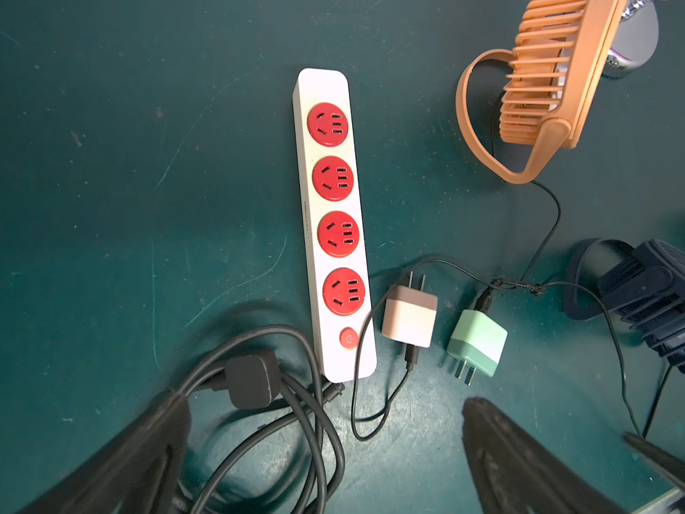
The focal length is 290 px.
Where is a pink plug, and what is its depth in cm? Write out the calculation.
Location: (409, 318)
Edge pixels: (384, 316), (434, 324)
Span in the image = sqrt((434 - 384)**2 + (324 - 316)**2) = 51 px
Actual span ~ 4.6 cm
Distance = focal length * actual span / span in the image = 290 * 4.6 / 51 = 26.2 cm
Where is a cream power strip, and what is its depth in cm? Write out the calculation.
Location: (333, 222)
Edge pixels: (320, 69), (348, 380)
Span in the image = sqrt((348 - 320)**2 + (380 - 69)**2) = 312 px
Actual span ~ 24.4 cm
Distance = focal length * actual span / span in the image = 290 * 24.4 / 312 = 22.7 cm
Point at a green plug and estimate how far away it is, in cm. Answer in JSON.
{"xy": [477, 343], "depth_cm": 26.7}
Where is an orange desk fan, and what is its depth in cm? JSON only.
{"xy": [542, 76], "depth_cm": 23.7}
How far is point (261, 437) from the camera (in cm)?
21.2
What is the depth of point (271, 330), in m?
0.216
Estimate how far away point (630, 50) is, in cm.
37.0
